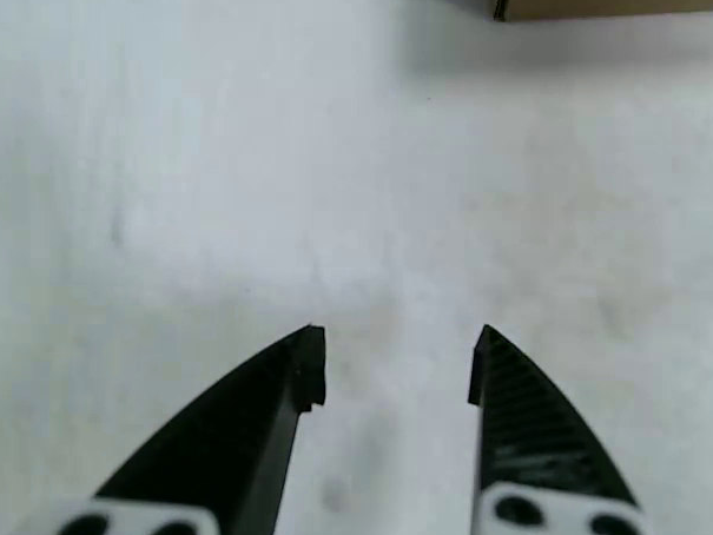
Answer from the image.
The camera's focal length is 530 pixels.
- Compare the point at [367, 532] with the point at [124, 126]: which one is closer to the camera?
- the point at [367, 532]
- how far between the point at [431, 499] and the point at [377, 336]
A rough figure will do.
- 5 centimetres
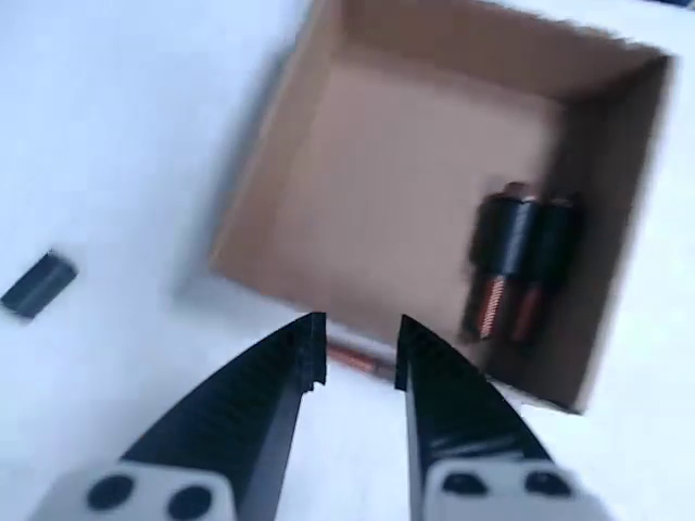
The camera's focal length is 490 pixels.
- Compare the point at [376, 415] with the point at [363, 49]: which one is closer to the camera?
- the point at [376, 415]
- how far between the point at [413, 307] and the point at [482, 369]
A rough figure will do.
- 4 centimetres
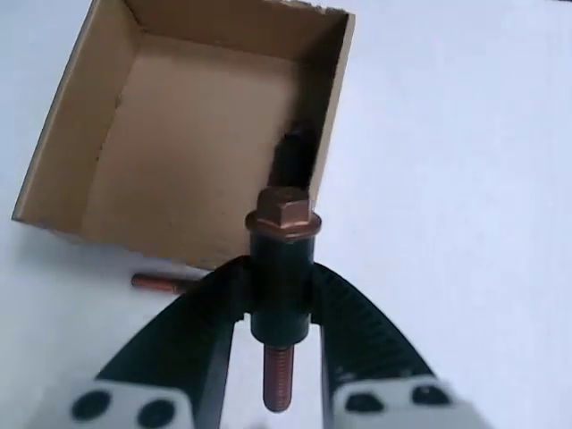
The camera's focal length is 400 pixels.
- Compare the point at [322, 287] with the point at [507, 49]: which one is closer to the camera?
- the point at [322, 287]
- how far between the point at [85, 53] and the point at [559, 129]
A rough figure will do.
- 30 centimetres
